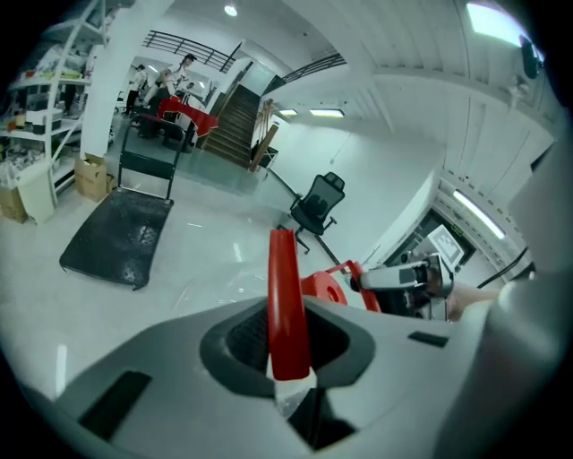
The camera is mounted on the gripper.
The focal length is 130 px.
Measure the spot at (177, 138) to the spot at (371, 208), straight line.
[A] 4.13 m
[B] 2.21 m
A
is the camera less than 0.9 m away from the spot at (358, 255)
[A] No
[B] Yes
A
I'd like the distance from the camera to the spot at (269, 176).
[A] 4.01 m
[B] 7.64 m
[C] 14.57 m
A
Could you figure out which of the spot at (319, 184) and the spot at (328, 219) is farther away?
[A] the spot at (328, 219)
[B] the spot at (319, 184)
A
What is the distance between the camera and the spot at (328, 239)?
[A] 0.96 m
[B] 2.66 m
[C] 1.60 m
B
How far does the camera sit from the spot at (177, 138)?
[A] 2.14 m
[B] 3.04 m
A
